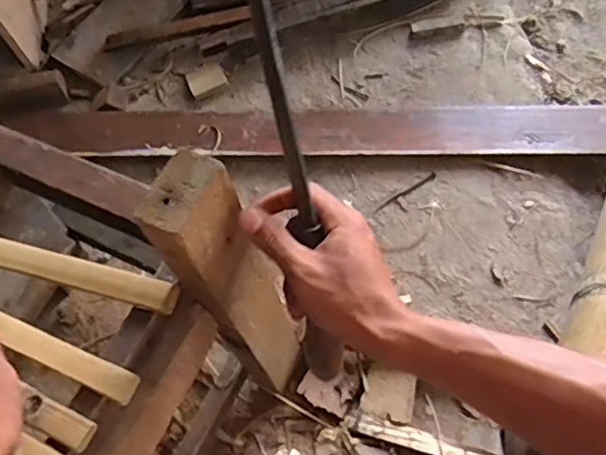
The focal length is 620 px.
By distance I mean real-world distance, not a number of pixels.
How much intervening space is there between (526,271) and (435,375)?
0.406m

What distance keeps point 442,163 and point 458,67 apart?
180mm

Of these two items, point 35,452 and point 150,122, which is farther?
point 150,122

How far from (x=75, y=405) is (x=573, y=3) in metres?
0.961

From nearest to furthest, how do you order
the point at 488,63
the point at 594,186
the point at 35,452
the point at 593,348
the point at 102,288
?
the point at 35,452 → the point at 102,288 → the point at 593,348 → the point at 594,186 → the point at 488,63

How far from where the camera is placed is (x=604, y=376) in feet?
1.252

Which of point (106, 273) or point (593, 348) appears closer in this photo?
point (106, 273)

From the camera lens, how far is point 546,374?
388mm

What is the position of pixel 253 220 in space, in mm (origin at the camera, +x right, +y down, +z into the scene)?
(-33, -6, 422)

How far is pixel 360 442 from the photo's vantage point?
0.695m

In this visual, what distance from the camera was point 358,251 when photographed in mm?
419

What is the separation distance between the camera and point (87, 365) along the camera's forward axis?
0.450m

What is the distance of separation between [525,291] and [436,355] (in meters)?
0.402

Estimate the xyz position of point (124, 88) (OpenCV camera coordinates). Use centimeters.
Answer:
(-28.9, -22.8, 99.5)

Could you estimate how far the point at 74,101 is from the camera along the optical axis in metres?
1.003

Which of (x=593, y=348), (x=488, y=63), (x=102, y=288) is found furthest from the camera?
(x=488, y=63)

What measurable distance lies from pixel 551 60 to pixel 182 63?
583 millimetres

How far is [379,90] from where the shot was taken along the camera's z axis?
3.039 ft

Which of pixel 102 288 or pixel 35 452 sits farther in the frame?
pixel 102 288

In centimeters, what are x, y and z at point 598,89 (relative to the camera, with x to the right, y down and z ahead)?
(44.4, -20.8, 90.9)

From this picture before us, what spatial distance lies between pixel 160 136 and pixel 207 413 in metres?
0.432

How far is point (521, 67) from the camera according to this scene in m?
0.918

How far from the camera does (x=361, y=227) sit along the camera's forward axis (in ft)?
1.411
